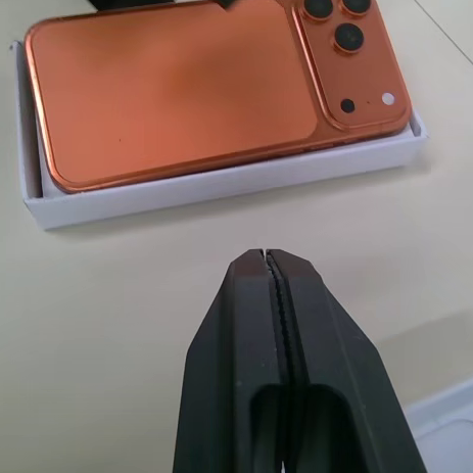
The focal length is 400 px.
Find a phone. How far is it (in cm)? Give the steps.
Position in the image: (149, 93)
Edge pixels: (37, 109), (393, 54)
Span in pixels = √((393 - 37)² + (109 - 54)²) = 360 px
Physical span ≈ 15.9 cm
Distance from the camera = focal length · physical span / span in pixels = 400 · 15.9 / 360 = 17.7 cm
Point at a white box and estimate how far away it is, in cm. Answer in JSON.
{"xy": [54, 209], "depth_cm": 15.9}
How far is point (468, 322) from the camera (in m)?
0.171
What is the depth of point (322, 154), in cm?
17.9
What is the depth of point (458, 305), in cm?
17.4
